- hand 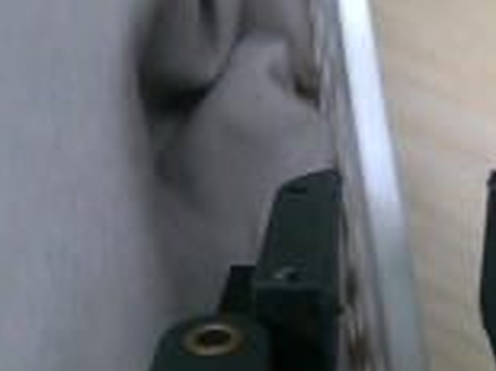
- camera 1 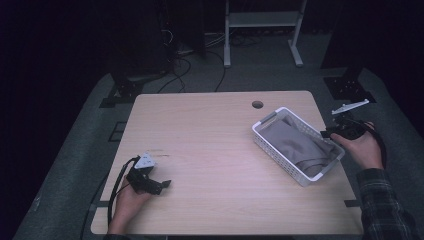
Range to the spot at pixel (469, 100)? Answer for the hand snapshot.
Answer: It's roughly 8.1 in from the lens.
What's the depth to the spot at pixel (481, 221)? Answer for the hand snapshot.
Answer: 7.6 in, roughly.
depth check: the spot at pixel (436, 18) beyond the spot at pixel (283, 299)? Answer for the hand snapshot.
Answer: yes
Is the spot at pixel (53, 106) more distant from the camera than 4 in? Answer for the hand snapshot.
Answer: yes
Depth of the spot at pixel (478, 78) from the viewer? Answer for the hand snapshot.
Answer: The depth is 8.1 in.
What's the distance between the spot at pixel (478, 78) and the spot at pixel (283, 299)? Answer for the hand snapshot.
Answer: Best guess: 6.1 in.
